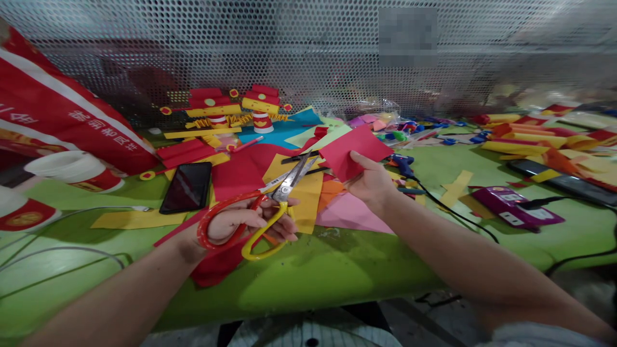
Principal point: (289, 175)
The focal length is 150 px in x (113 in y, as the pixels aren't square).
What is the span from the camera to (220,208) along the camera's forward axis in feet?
0.546

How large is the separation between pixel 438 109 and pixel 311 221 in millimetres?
881

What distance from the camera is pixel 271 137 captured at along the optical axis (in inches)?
19.40

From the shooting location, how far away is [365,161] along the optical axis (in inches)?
9.20

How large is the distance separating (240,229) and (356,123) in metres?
0.567

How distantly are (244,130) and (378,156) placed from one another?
44.4 cm

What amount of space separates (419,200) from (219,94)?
1.935 ft

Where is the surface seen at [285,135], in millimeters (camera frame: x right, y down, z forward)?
(-12, -178, 502)

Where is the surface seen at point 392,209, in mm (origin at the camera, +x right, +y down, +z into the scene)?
(146, 63, 214)

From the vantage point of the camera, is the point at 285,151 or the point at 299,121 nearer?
the point at 285,151

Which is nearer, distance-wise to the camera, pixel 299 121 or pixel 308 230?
pixel 308 230

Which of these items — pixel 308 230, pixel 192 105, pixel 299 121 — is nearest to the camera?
pixel 308 230

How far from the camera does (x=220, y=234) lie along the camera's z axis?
16.6 centimetres

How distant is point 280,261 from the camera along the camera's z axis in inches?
8.64

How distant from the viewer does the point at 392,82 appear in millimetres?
573

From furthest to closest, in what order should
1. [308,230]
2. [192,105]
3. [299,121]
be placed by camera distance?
1. [299,121]
2. [192,105]
3. [308,230]

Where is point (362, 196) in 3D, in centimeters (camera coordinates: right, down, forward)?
(11.5, 4.2, 23.8)

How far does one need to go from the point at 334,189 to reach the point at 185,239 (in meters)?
0.271

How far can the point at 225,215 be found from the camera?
0.165 m

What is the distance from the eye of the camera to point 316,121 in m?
0.542

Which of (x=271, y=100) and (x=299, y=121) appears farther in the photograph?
(x=299, y=121)

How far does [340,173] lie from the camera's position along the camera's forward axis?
245 mm

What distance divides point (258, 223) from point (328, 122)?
49.4 cm
